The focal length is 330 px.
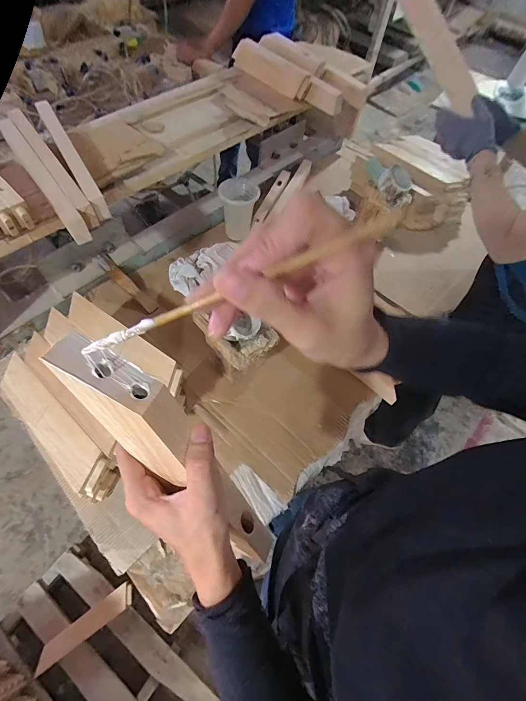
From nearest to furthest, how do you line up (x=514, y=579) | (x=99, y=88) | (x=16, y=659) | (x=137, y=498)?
(x=514, y=579)
(x=137, y=498)
(x=16, y=659)
(x=99, y=88)

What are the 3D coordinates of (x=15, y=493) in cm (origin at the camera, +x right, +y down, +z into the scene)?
(-92.9, 53.9, 117.7)

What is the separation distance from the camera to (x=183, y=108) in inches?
34.31

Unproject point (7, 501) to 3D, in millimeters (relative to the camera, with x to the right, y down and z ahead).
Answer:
(-939, 557, 1150)

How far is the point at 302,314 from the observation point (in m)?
0.179

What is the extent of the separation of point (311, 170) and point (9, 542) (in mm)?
1718

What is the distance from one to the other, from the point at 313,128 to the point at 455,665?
1.494 m

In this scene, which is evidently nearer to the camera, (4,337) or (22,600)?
(4,337)

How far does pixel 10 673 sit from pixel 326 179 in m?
1.844

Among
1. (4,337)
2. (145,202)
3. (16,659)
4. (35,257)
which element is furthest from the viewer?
(145,202)

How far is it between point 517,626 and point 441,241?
122.2 centimetres

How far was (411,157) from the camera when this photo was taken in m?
1.117

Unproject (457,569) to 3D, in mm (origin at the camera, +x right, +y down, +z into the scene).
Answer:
(114, 130, 198)

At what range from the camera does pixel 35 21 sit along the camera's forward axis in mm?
1157

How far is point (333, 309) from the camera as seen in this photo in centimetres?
19.1

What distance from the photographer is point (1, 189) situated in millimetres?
589

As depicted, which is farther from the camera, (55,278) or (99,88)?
(99,88)

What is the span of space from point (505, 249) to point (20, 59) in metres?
1.587

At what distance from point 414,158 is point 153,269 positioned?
895 millimetres

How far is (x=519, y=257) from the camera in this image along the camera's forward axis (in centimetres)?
71.4

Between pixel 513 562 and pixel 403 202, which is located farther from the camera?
pixel 403 202

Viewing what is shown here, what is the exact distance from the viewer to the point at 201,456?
0.236 meters

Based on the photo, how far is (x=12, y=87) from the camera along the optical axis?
1024mm
